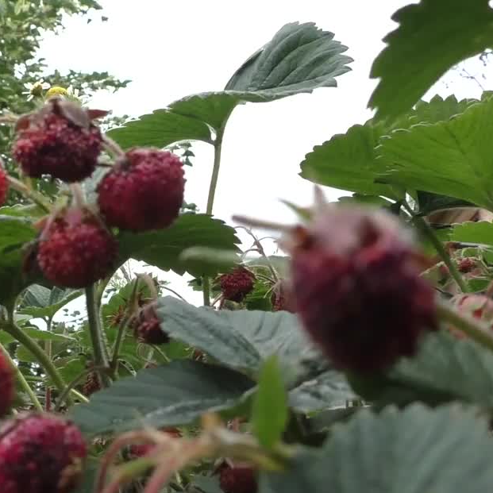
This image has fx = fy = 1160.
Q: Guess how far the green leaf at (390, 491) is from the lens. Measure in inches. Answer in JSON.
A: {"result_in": 4.4}
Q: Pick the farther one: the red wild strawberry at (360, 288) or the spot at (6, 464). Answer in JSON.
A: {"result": "spot at (6, 464)"}
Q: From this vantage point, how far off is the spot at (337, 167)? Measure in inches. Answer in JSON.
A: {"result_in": 10.6}
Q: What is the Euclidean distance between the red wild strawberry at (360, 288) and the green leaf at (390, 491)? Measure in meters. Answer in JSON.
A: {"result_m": 0.022}
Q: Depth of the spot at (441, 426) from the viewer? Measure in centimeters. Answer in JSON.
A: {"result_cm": 11.3}
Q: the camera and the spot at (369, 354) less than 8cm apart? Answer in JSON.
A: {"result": false}
